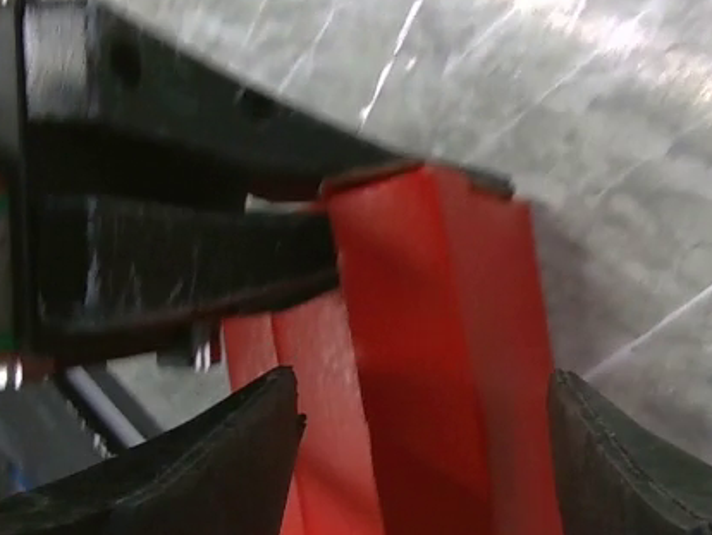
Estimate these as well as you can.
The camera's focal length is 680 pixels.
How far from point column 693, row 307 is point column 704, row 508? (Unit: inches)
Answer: 4.8 inches
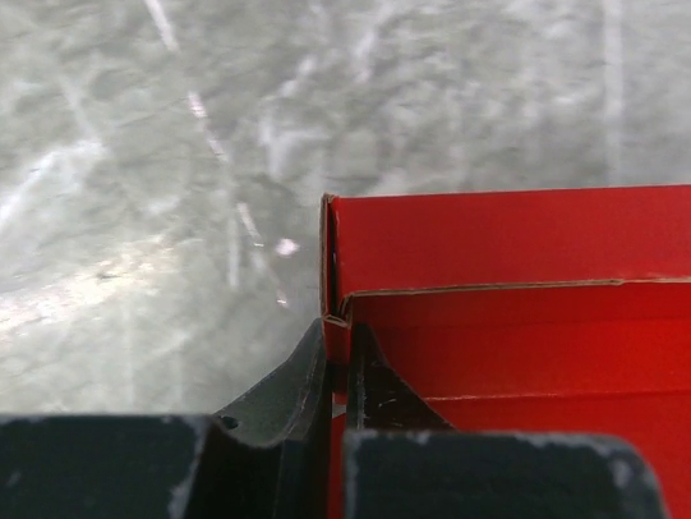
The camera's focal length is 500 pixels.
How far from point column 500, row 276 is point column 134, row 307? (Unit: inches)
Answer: 4.9 inches
